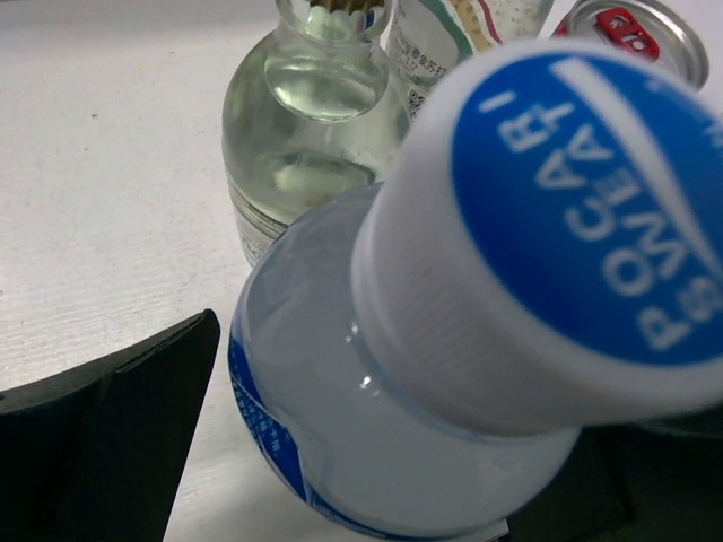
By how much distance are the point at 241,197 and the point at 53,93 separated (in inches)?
7.15

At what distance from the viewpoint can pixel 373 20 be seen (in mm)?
103

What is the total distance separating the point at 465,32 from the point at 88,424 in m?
0.184

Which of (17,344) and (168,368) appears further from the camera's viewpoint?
(17,344)

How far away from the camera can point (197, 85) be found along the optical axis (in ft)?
0.903

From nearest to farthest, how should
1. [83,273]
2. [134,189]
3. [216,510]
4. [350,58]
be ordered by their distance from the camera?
[350,58] < [216,510] < [83,273] < [134,189]

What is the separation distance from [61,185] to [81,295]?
0.066 meters

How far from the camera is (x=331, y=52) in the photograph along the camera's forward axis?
0.357 feet

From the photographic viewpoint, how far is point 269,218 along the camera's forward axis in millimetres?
160

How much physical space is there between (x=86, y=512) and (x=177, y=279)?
0.532 ft

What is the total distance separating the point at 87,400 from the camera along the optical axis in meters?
0.080

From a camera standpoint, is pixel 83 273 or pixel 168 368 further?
pixel 83 273

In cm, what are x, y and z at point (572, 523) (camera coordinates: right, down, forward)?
(3.8, 4.5, 7.9)

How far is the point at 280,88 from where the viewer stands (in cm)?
12.8

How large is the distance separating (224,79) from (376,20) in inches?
8.20

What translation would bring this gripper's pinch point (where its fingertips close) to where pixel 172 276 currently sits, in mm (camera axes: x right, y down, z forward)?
(-92, -17, 82)

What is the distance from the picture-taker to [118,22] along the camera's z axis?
0.282 m

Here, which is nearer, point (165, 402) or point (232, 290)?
point (165, 402)

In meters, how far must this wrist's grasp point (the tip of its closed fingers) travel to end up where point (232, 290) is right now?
0.105

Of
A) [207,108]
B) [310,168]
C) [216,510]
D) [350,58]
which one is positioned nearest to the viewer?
[350,58]

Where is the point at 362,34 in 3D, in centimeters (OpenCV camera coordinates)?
(0.1, -5.7, 10.4)

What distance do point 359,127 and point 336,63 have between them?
1.9 cm

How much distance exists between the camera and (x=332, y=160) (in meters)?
0.134

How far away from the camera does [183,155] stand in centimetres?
25.7

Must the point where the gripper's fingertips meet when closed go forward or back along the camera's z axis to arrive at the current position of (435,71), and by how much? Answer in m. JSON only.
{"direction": "forward", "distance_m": 0.049}

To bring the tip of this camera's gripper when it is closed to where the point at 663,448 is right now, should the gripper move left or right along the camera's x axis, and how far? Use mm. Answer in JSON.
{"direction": "right", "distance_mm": 44}

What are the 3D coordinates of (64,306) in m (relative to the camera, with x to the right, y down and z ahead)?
(-0.146, 0.016, 0.217)
